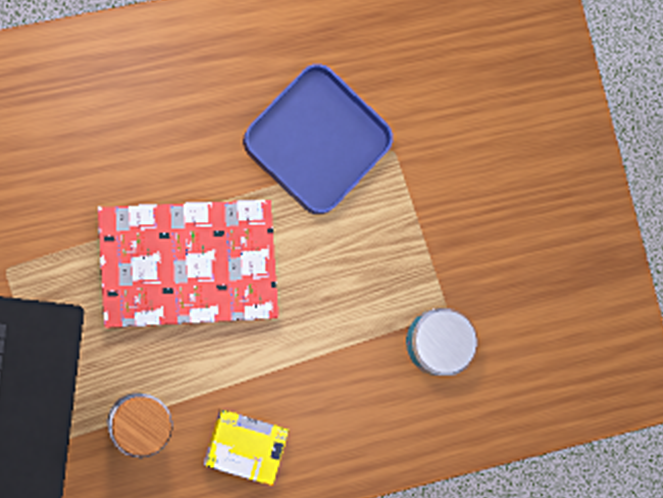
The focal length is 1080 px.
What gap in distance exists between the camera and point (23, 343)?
4.183 feet

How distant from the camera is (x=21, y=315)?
127.9 centimetres

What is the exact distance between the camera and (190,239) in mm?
1321

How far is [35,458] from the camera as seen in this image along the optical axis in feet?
4.141

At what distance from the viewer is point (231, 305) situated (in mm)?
1323

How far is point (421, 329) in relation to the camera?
1.364 meters

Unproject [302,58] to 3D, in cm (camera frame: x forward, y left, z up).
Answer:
(141.0, 3.9, 24.4)

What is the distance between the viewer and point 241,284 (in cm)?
132.8

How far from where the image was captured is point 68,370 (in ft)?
4.210

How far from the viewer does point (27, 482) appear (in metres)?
1.256
